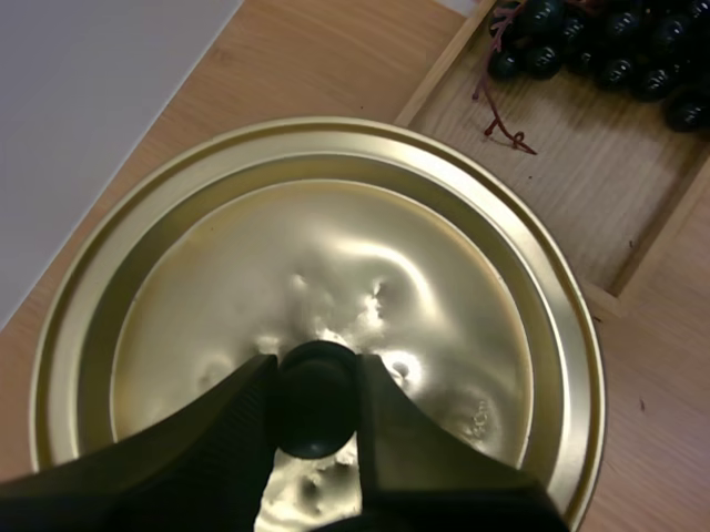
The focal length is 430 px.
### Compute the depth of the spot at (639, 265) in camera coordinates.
Approx. 8.7 inches

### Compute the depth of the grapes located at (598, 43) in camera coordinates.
Approx. 8.8 inches

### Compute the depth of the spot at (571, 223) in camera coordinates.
Approx. 9.6 inches

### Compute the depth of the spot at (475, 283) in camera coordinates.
Approx. 5.6 inches

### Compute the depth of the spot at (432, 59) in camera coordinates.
Approx. 10.9 inches

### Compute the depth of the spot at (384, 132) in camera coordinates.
Approx. 5.3 inches

